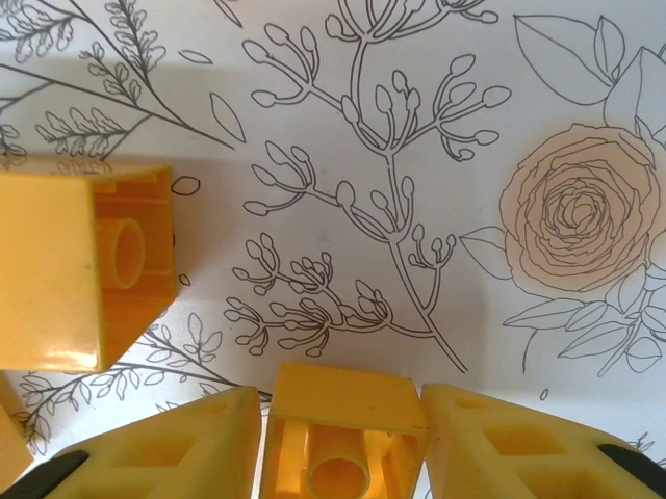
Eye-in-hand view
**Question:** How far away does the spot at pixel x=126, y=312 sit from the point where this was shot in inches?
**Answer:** 2.9in

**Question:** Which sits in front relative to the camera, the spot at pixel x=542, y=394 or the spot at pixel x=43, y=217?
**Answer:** The spot at pixel x=43, y=217

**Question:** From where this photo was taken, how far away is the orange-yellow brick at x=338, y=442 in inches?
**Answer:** 3.4in

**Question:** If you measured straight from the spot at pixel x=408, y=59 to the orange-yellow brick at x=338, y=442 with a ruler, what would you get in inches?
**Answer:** 3.2in

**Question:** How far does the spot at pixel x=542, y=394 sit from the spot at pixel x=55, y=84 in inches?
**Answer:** 5.3in

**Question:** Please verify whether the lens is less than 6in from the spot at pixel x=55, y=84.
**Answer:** Yes

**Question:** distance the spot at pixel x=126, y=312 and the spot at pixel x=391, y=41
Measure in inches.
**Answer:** 2.9in

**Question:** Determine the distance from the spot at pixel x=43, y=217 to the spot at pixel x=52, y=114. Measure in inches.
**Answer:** 1.5in

